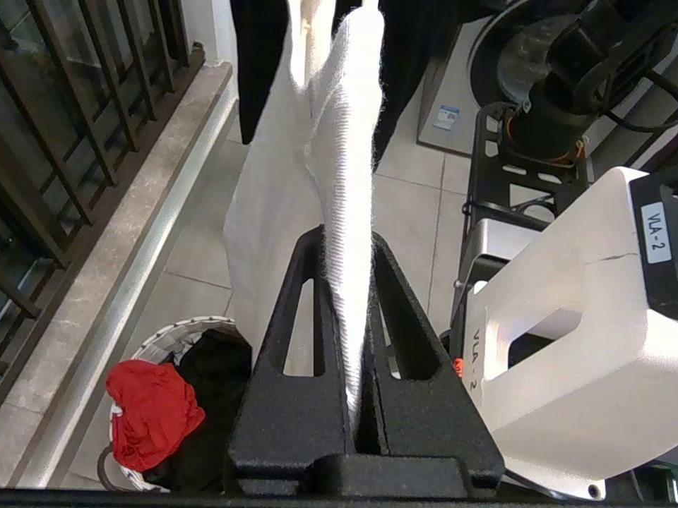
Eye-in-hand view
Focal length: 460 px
Question: How far is it from the red cloth at (x=154, y=413) over to the spot at pixel (x=135, y=326)?
Answer: ~1.7 feet

Question: What distance is the red cloth at (x=154, y=413) from the camera at?
Answer: ~2.8 feet

Question: What is the depth value of the laundry basket at (x=157, y=337)?
Answer: ~3.1 feet

Question: Which is nearest the camera out of the spot at pixel (x=116, y=181) and the spot at pixel (x=188, y=161)?
Answer: the spot at pixel (x=116, y=181)

Question: Estimate how far from the lens the spot at pixel (x=193, y=344) is.
Answer: ~3.2 feet

Question: How far would I have to move to get from the spot at pixel (x=188, y=161) to the laundry basket at (x=157, y=337) in a straight line?
Answer: ~2.4 feet

Question: What's nearer the camera in this picture, the spot at pixel (x=135, y=326) or the spot at pixel (x=432, y=187)?
Answer: the spot at pixel (x=135, y=326)

Question: Range to the spot at pixel (x=454, y=93)?
Answer: ~5.2 feet

